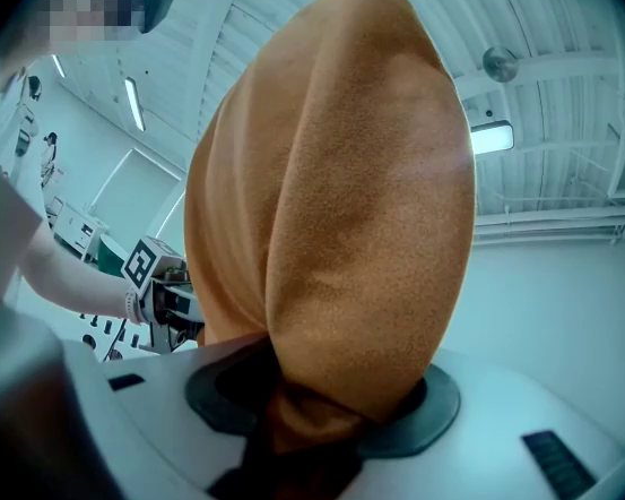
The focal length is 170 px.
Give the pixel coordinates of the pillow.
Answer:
[336, 215]

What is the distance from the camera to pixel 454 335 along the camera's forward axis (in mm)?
1294

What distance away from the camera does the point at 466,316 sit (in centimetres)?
129.9

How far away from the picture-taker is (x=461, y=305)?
1383 mm

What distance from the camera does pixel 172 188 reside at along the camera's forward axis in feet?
10.58

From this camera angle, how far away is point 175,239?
3333 millimetres
